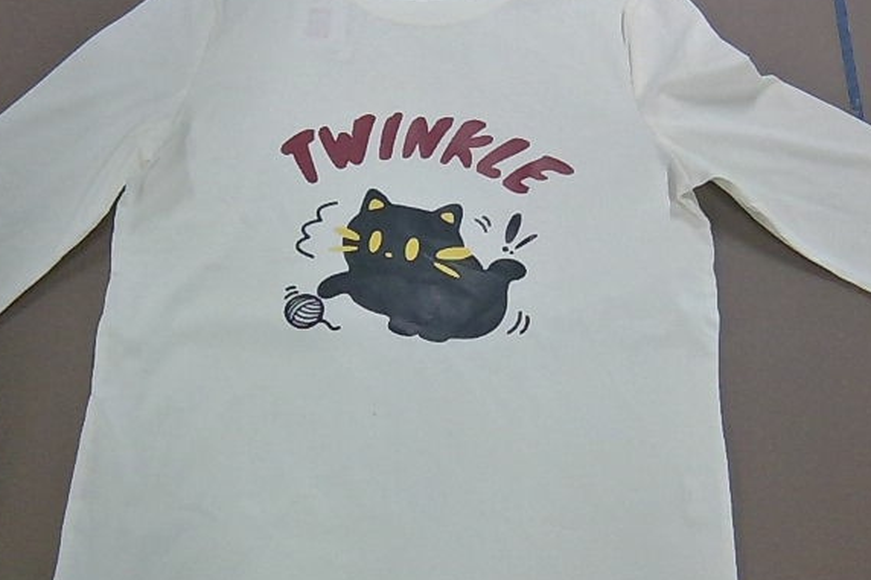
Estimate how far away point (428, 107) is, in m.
0.916
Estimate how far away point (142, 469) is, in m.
0.800
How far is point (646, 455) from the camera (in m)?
0.811
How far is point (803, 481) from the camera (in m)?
0.808
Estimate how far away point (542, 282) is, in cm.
85.7
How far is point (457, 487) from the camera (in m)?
0.801
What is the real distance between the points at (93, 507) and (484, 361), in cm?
31.4
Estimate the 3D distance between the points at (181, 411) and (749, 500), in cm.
43.6
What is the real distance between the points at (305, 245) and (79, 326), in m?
0.190
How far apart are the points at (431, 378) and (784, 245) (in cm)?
31.0
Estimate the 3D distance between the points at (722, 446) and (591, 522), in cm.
11.7
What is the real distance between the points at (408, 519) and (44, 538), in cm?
27.0
